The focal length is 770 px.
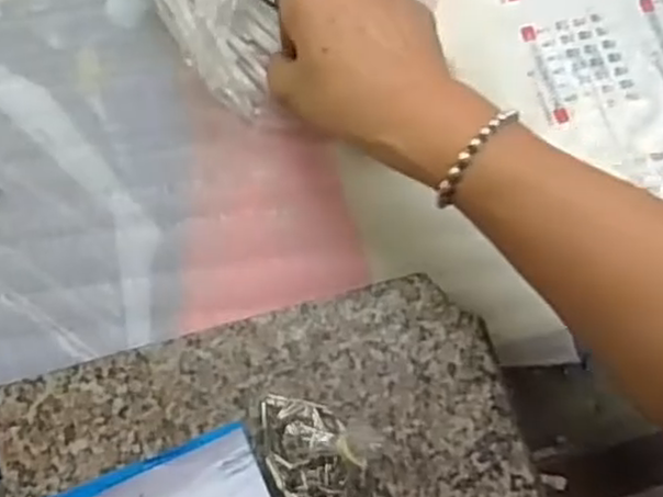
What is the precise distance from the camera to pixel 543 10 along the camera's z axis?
0.490 metres

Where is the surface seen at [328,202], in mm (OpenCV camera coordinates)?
(-3, -24, 429)

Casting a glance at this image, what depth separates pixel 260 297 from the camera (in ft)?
1.368

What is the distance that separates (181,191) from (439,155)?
0.494ft

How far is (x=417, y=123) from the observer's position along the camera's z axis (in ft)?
1.157

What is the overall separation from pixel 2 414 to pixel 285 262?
168 mm

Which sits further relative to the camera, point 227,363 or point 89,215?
point 89,215

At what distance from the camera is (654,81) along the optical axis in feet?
1.584

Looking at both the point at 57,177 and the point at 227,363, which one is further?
the point at 57,177

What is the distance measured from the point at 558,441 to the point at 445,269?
10.4cm

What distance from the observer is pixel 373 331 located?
38.5 cm

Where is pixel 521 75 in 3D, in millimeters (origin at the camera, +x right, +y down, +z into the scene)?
(106, -98, 475)

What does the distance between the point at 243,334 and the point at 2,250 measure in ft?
0.476

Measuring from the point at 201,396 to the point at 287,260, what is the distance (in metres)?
0.095

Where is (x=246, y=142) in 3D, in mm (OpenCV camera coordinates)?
(-49, -58, 433)

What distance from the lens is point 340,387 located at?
37.5 cm

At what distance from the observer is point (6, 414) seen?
35.3 centimetres

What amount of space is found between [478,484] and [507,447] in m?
0.023

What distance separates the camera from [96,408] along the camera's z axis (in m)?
0.359

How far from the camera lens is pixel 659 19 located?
49.6 centimetres
